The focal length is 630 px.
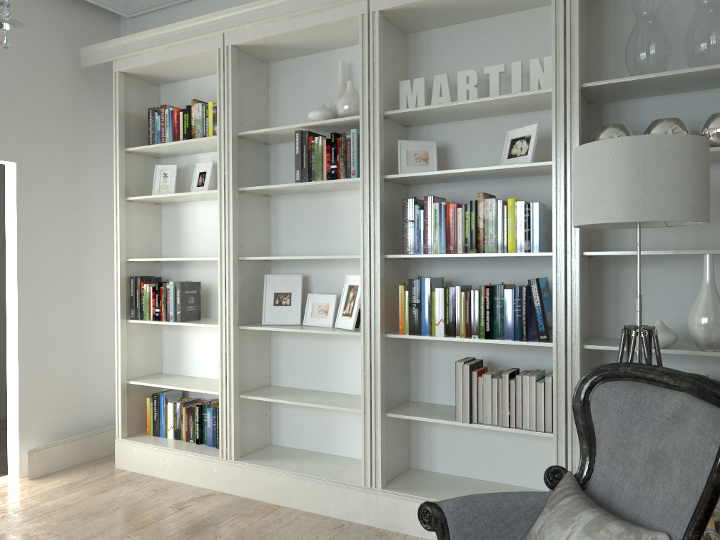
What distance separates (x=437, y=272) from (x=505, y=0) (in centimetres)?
141

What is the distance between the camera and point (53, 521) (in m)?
3.32

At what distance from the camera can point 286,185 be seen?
140 inches

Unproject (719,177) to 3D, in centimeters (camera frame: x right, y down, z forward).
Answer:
(159, -41, 280)

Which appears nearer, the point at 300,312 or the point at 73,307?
the point at 300,312

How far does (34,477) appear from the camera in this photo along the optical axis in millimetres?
4003

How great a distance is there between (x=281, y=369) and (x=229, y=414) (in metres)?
0.45

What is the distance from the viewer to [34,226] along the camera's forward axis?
13.5ft

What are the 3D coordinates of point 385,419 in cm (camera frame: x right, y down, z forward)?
(13, 78, 331)

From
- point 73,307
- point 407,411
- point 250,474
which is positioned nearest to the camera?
point 407,411

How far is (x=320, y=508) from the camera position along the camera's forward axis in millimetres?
3396

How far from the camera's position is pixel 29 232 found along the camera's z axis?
4075 millimetres

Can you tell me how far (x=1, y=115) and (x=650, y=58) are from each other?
3.67 meters

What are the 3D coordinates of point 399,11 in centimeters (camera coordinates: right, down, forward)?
(20, -132, 322)

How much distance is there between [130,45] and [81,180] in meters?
1.00

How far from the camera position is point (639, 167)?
1.97 m

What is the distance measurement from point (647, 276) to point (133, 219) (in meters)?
3.20

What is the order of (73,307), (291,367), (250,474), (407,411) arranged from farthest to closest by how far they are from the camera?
(73,307) > (291,367) > (250,474) > (407,411)

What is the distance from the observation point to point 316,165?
3.45 metres

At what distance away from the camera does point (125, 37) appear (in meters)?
4.03

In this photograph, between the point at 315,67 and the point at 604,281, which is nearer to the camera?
the point at 604,281

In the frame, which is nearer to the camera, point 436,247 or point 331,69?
point 436,247

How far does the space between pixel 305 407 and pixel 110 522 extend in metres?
1.23
